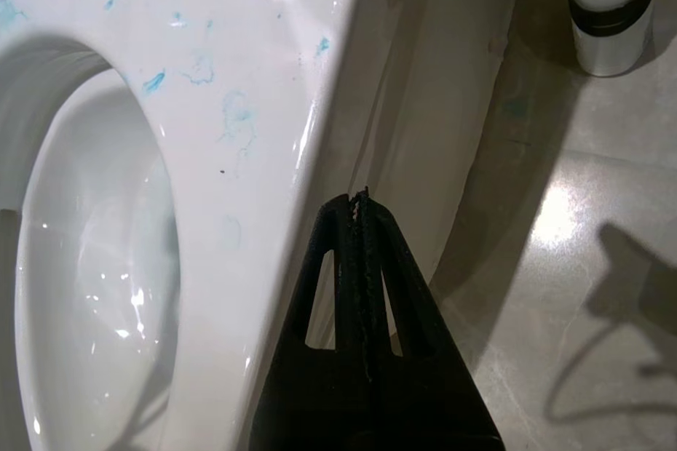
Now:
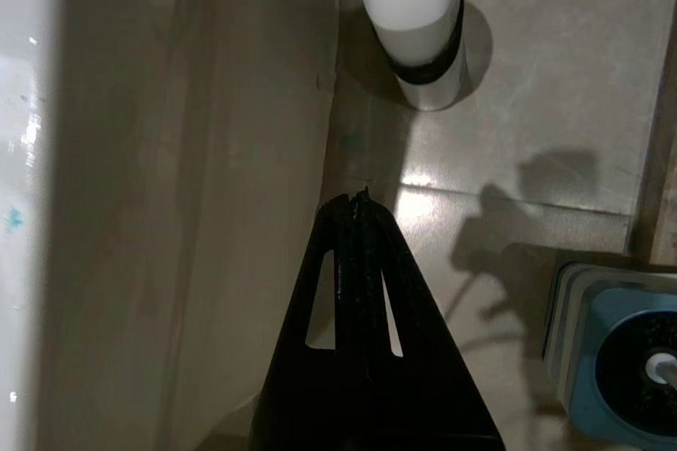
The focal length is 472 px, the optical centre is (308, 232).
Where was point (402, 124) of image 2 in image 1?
[570, 90]
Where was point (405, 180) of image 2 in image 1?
[567, 145]
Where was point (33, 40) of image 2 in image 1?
out of view
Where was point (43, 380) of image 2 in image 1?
[313, 169]
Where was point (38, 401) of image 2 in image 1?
[308, 184]
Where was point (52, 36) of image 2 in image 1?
out of view
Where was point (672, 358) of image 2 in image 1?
out of view
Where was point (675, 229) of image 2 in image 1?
out of view
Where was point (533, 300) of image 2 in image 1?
out of view
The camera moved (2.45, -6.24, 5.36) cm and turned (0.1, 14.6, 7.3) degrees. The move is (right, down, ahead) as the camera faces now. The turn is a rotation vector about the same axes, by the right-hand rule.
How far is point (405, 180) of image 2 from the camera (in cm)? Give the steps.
Same point in image 1: (567, 145)
Lens distortion: small
Without the rotation = (567, 145) rotated by (-0.1, -14.6, -7.3) degrees = (416, 132)
Parallax in y = 132 - 180 = -48 px
Pixels from centre = 132 - 232 = -100 px
Depth = (focal length × move down - pixels from centre × move ahead) / parallax = (472 × (-6.24) - (-100) × 5.36) / (-48) = (-2945.28 - (-536)) / (-48) = -2409.28 / (-48) = 50.2 cm
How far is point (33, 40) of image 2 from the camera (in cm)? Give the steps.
Same point in image 1: out of view, so can't triangulate
Depth by eye ≈ 10.7 cm
